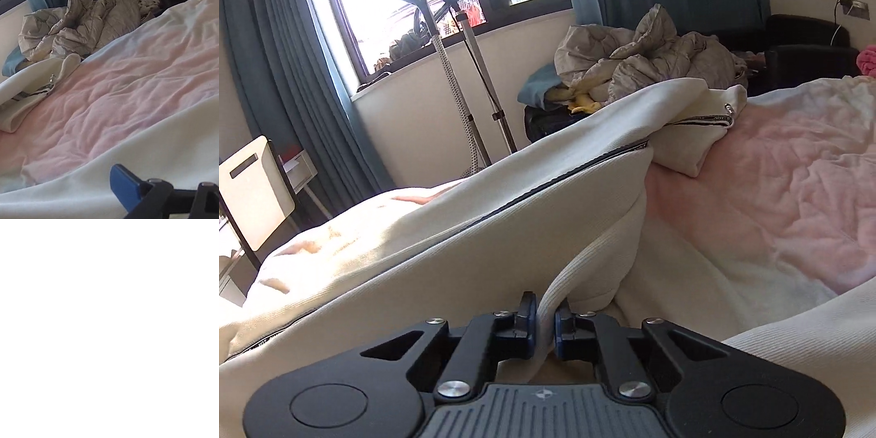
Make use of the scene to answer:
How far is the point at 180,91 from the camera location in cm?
32.8

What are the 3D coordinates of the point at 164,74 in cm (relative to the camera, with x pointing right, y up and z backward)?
(9.2, 5.6, -39.0)

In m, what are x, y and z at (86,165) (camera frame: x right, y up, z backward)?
(-0.023, -0.057, -0.242)

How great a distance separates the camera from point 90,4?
1.15m

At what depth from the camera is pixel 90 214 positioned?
0.18m

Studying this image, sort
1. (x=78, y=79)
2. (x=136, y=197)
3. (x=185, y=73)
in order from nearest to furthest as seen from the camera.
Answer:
(x=136, y=197) → (x=185, y=73) → (x=78, y=79)

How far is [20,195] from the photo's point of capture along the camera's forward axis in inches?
8.93

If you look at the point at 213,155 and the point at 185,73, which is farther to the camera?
the point at 185,73

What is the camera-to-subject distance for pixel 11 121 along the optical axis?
0.41 metres

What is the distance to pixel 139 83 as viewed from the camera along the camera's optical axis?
393 millimetres

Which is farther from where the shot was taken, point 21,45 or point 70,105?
point 21,45

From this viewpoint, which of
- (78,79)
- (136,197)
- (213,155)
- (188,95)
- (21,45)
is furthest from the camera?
(21,45)

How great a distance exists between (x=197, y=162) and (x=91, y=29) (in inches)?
38.81

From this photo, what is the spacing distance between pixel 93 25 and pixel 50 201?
1005 millimetres

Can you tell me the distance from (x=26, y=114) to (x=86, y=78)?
0.442 ft

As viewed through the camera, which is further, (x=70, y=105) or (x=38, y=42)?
(x=38, y=42)

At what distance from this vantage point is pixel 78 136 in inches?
13.17

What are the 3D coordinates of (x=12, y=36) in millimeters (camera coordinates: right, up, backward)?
(-631, 496, -1475)

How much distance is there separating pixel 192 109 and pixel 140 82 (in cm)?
15.8

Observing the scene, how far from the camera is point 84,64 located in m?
0.51

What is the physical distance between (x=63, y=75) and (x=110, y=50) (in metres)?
0.12

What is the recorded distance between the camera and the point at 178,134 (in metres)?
0.23

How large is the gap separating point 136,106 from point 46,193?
0.17m
